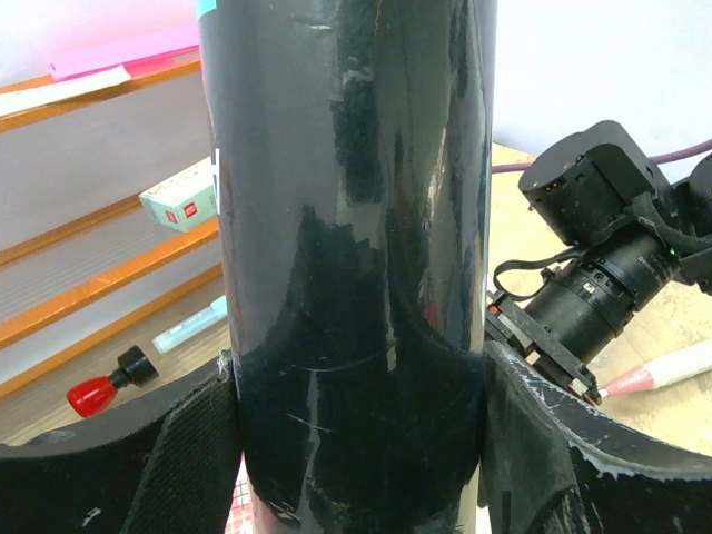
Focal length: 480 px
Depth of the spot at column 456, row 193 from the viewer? 3.6 in
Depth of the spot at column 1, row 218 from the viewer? 19.7 in
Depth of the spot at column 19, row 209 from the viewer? 20.0 in
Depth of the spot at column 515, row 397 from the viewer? 4.2 in
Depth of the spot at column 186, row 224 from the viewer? 18.7 in
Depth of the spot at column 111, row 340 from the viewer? 23.3 in
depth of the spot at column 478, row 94 3.5 in
